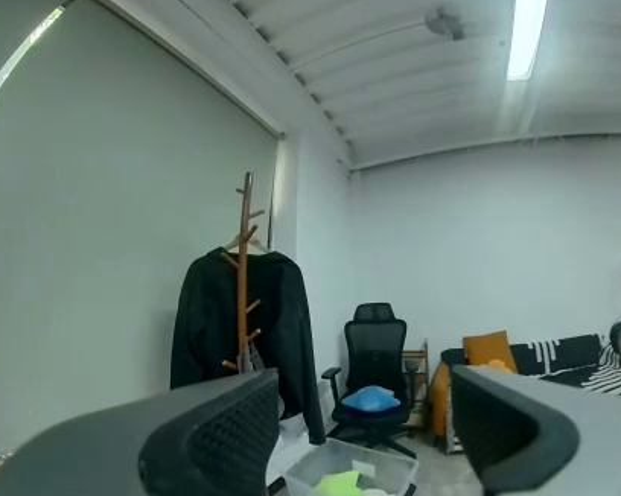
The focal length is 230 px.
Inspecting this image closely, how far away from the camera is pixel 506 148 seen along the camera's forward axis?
6.175 ft

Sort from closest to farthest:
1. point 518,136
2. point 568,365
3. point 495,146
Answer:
point 568,365, point 518,136, point 495,146

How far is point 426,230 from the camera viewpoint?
7.410 feet

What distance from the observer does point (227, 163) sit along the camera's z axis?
164.6 centimetres

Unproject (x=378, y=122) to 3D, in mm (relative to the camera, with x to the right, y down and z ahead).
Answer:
(690, -1405, 2278)

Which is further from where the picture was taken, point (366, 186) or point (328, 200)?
point (366, 186)

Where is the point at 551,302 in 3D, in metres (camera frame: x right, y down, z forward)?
(2.260, 0.532, 1.393)

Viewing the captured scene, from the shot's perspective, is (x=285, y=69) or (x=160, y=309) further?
(x=285, y=69)

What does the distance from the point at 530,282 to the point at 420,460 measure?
1.893m

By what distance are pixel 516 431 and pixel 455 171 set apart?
111.18 inches

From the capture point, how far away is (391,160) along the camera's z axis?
8.271 ft

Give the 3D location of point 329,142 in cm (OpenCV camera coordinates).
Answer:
(17.3, -116.8, 241.9)

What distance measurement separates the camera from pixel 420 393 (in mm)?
1862

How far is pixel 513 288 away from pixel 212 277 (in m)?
2.466

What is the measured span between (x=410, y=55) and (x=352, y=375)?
2.788m

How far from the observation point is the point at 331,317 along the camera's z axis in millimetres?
2026

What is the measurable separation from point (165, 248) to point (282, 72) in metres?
1.611

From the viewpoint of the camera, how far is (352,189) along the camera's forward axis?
9.436 ft

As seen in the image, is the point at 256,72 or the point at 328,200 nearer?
the point at 256,72

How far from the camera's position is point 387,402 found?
4.296 feet

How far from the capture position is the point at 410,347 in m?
2.116

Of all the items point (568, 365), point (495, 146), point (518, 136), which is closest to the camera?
point (568, 365)

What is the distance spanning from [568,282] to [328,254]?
244.5cm
